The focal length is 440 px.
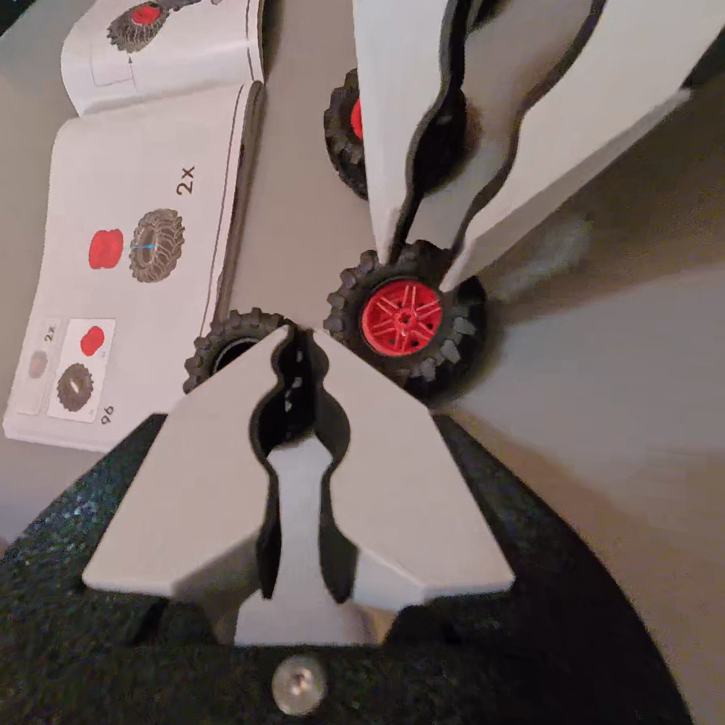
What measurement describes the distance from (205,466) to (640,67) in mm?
107

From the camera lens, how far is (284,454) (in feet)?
0.596

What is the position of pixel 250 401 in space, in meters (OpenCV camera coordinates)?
(-0.026, 0.009, 0.098)

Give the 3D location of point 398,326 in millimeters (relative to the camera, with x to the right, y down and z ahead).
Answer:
(11, -12, 160)

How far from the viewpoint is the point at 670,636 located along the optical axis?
0.142 metres

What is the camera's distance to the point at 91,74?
0.803 feet

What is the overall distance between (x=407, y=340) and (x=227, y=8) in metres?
0.205

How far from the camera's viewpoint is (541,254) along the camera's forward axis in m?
0.179

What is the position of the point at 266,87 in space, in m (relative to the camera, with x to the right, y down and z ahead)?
(-0.052, -0.142, 0.233)

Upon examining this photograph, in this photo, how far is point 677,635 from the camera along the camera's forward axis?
0.141 metres

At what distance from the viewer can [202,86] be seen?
238 millimetres

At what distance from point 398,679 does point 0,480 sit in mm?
258

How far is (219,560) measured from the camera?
0.063 m

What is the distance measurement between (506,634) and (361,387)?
0.191 feet

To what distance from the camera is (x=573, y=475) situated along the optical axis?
0.158 metres

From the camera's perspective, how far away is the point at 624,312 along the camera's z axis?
0.168 meters

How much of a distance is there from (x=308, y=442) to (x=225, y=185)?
13.2 centimetres
